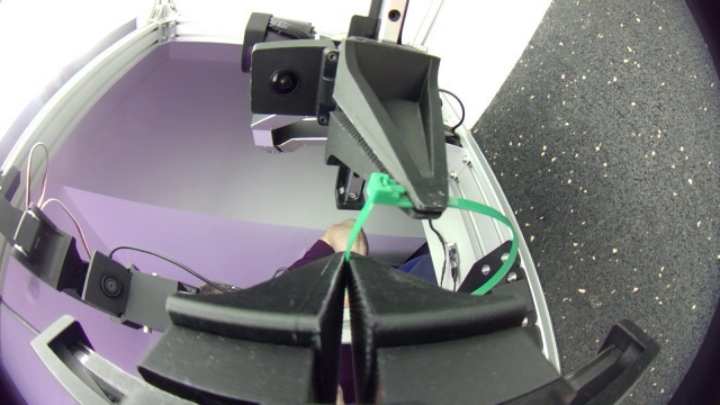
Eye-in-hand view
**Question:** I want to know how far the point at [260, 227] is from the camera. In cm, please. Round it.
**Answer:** around 134cm

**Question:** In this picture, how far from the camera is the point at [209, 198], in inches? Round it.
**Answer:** around 51in

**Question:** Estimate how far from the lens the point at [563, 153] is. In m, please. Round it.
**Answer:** around 0.24m

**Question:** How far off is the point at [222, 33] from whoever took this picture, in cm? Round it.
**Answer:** around 54cm

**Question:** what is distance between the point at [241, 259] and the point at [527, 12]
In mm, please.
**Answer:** around 1637mm

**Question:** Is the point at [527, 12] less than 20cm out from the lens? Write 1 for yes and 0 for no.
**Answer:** 0

